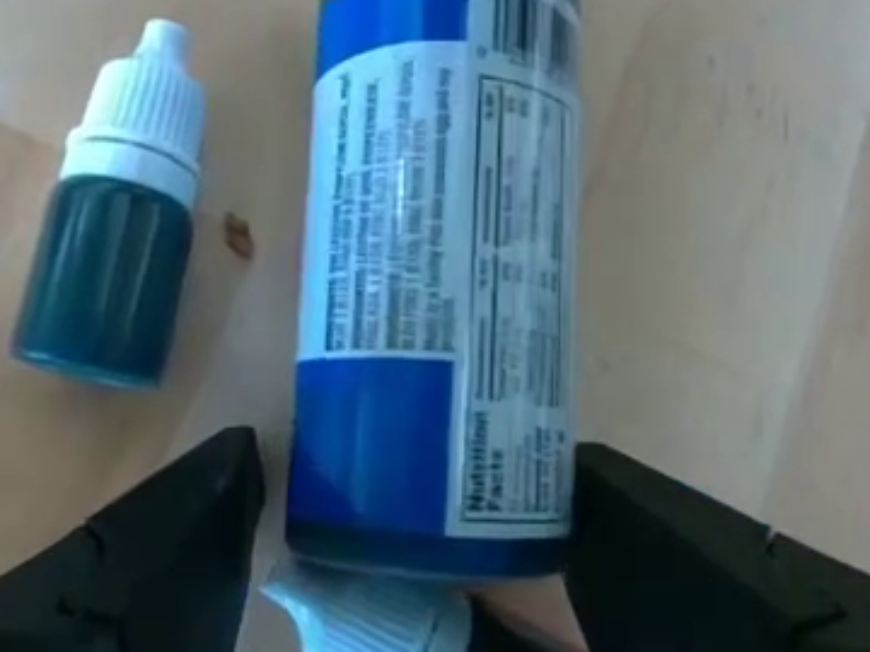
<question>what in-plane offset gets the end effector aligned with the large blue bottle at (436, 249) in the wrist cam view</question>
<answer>right by 0.1 cm, up by 3.5 cm</answer>
